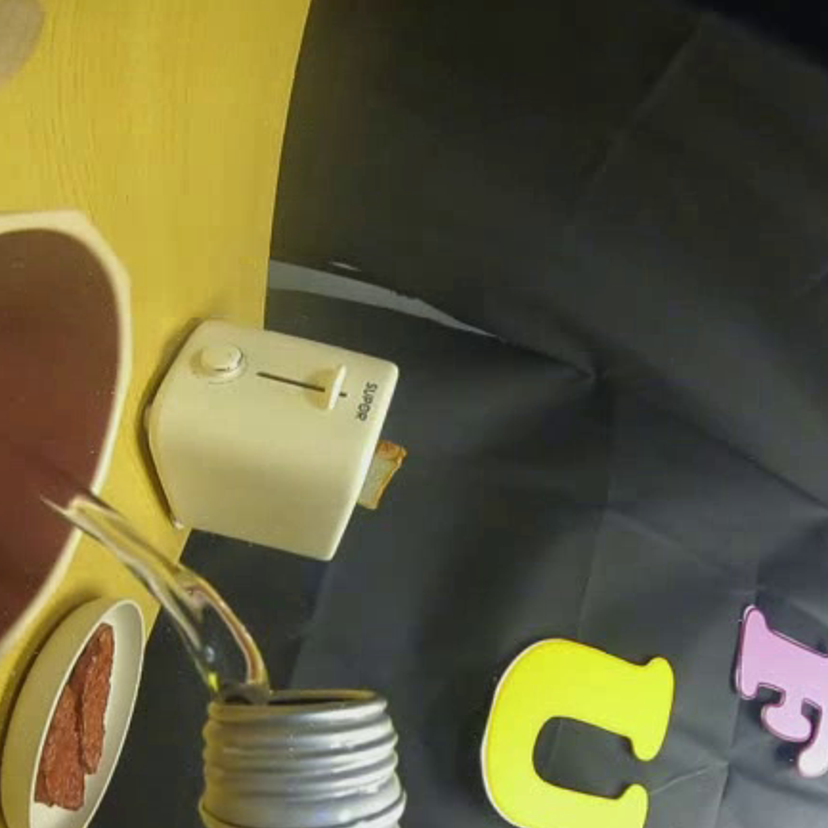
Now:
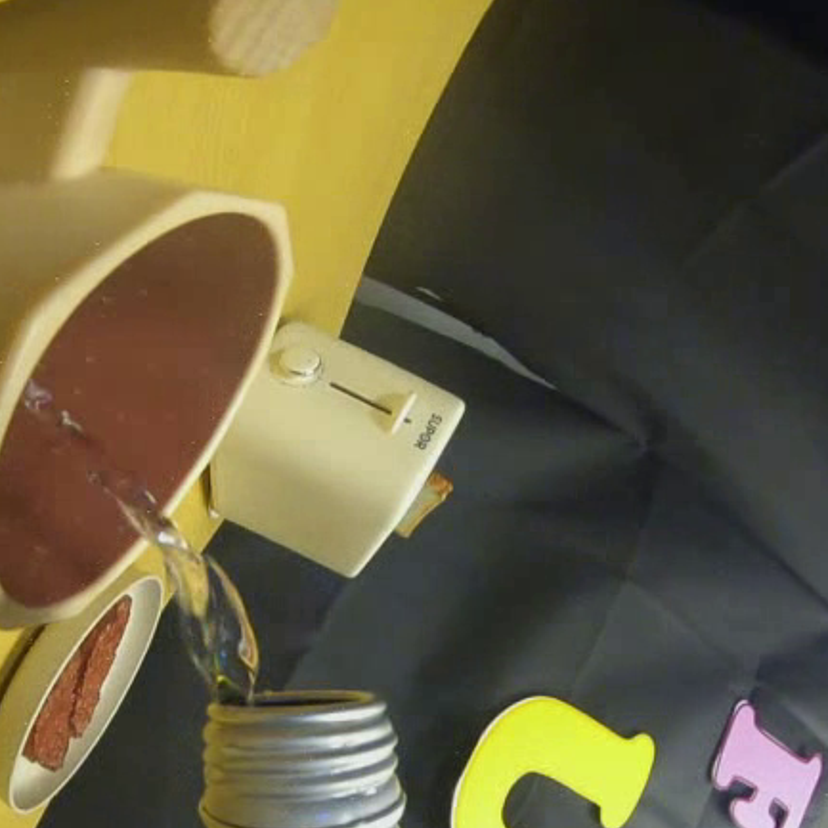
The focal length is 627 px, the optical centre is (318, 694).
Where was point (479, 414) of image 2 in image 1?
[420, 374]
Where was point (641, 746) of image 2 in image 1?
[658, 671]
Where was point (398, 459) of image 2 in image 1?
[342, 435]
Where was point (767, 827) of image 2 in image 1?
[803, 729]
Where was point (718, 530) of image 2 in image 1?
[685, 445]
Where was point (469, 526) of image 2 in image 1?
[435, 487]
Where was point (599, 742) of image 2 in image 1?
[615, 675]
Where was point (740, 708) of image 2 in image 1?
[749, 614]
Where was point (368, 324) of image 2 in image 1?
[291, 306]
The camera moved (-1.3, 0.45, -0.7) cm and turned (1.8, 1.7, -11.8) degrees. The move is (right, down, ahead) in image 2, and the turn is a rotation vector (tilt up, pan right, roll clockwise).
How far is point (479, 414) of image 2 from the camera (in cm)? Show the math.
In image 1: (420, 374)
Lens distortion: too large to triangulate
Estimated depth ≈ 87.9 cm
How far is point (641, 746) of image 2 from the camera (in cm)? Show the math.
In image 1: (658, 671)
Lens distortion: too large to triangulate
Estimated depth ≈ 89.8 cm
